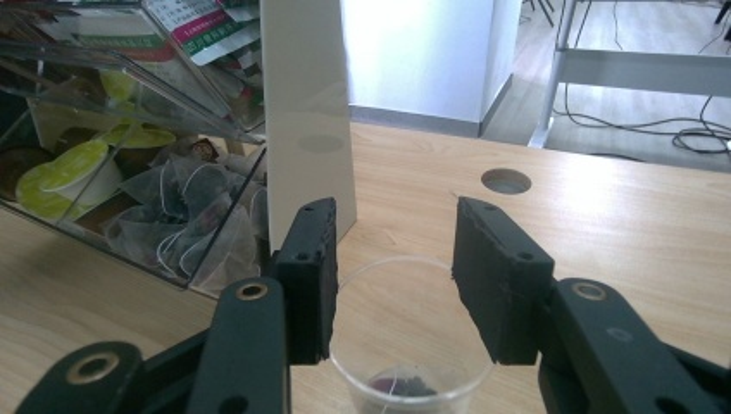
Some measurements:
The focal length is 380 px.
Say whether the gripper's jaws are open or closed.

open

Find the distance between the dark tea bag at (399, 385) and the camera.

Its depth is about 211 millimeters.

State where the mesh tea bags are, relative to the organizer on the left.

The mesh tea bags are in a lower compartment of the clear organizer.

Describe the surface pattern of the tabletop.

light wood grain

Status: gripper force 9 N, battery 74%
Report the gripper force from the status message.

9 N

